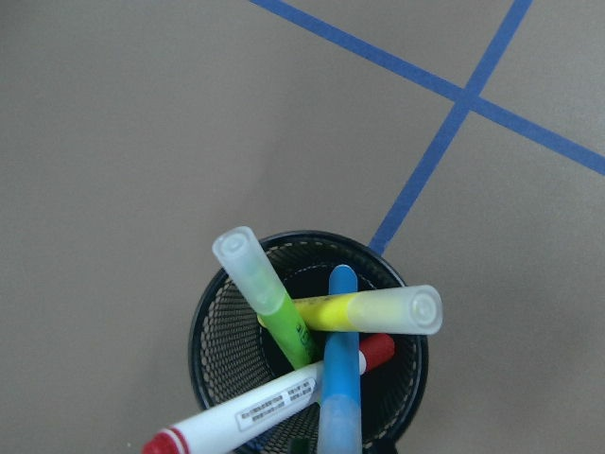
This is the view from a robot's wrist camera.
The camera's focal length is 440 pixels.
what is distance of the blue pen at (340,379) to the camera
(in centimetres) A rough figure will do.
17
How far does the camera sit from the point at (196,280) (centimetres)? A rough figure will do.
27
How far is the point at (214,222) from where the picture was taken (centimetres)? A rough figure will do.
27
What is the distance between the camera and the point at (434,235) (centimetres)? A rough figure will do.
25
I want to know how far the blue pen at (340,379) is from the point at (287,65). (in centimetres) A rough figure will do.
20
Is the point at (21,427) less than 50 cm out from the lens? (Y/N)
Y
